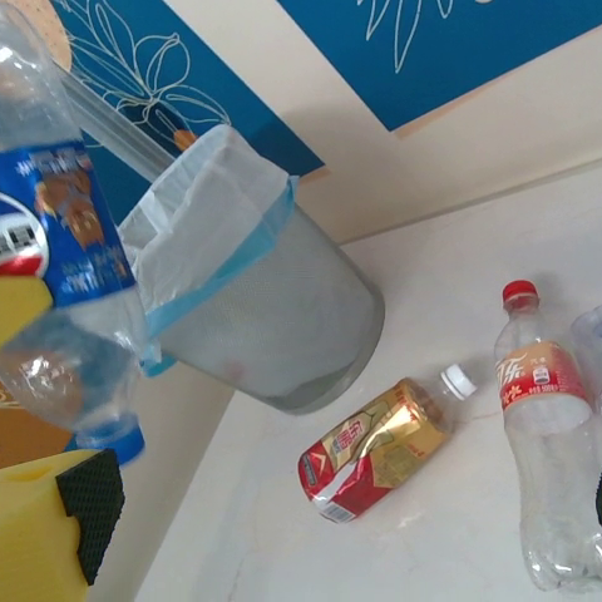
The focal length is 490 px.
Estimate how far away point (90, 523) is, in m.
0.086
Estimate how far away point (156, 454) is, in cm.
76.4
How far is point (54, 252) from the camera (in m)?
0.229
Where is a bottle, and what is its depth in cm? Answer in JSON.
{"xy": [551, 429], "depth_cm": 34.4}
